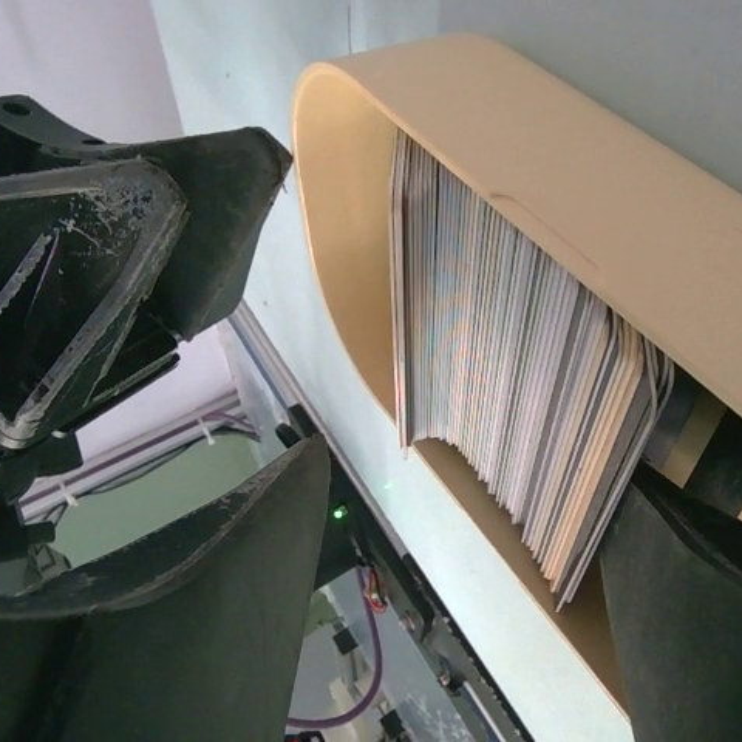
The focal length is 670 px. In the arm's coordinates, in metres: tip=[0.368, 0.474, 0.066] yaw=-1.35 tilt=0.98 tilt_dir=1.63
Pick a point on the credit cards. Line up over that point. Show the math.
Credit cards: pixel (513, 371)
Going straight down, the gripper lands at: (500, 424)
Offset right in the image ~ 0.002 m
Offset up in the image ~ 0.019 m
Image right, in the arm's axes = (cos(yaw), sin(yaw)) = (cos(-1.35), sin(-1.35)) = (0.219, -0.976)
Image up, in the arm's axes = (-sin(yaw), cos(yaw)) = (0.976, 0.219)
Move = offset right * image right + offset up * image up = 0.002 * (0.219, -0.976) + 0.019 * (0.976, 0.219) = (0.019, 0.002) m
Goal = tip + move = (0.368, 0.474) + (0.019, 0.002) = (0.387, 0.476) m
Distance to move = sqrt(0.019**2 + 0.002**2) = 0.019 m
Lined up before moving (within 0.02 m)? 0.019 < 0.02, so yes
